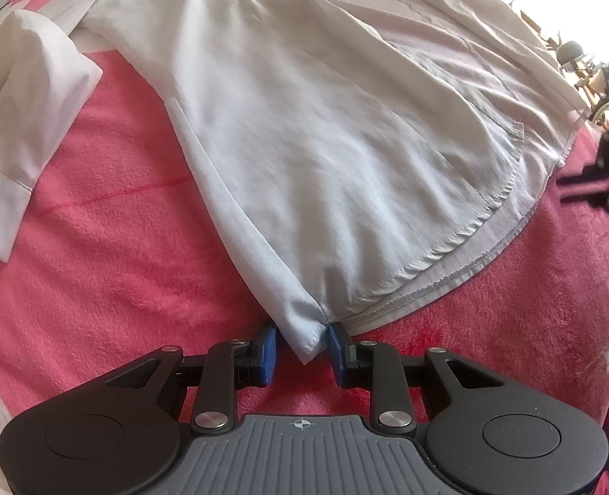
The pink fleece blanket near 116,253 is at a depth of 124 millimeters.
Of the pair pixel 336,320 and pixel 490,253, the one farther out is pixel 490,253.
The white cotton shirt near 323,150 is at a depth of 161 millimeters.
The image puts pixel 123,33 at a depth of 164 millimeters.
